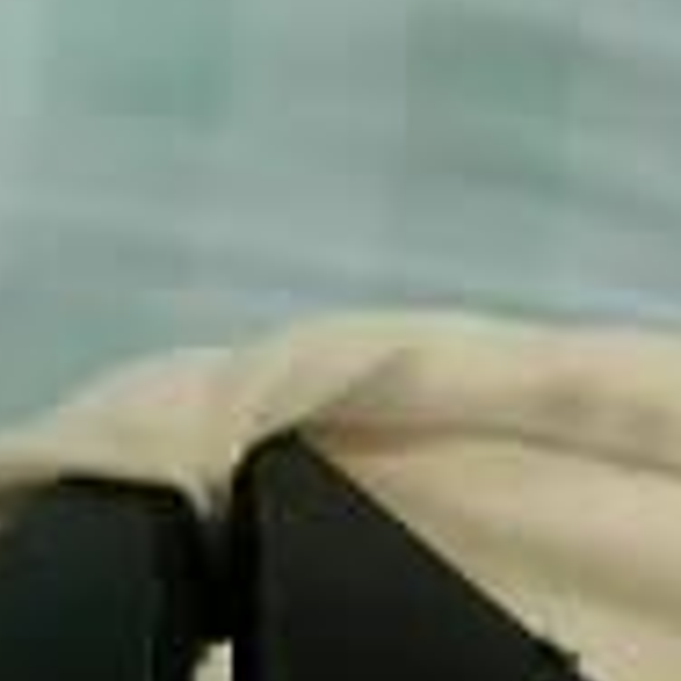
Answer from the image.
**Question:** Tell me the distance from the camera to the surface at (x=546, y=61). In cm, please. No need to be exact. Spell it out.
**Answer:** thirty-eight centimetres

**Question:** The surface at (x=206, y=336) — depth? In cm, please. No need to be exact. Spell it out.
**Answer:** thirty-five centimetres

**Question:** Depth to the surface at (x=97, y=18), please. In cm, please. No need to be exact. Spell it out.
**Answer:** thirty-five centimetres

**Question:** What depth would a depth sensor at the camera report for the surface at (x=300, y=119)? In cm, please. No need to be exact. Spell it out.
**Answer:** thirty-six centimetres

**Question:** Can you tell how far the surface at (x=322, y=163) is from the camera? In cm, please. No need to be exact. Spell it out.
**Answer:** thirty-six centimetres

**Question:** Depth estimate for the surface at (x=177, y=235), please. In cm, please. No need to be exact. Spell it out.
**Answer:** thirty-five centimetres

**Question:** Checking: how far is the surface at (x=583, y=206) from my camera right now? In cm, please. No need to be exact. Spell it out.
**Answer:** thirty-seven centimetres

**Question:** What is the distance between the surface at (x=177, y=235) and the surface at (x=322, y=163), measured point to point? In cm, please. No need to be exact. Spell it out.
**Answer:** three centimetres

